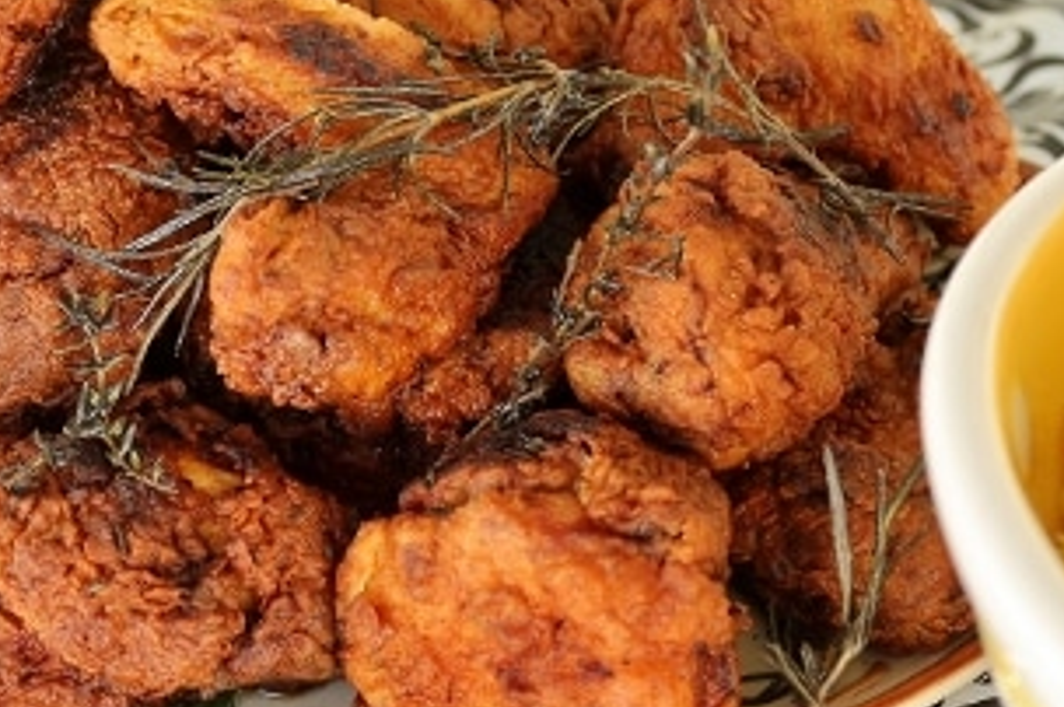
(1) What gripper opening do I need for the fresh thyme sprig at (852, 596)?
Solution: approximately 2.5 cm
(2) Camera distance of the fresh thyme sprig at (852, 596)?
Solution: approximately 71.1 cm
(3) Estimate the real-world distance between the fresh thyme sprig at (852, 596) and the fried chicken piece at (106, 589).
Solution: approximately 17.4 cm
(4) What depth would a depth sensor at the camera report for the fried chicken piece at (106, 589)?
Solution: approximately 70.9 cm
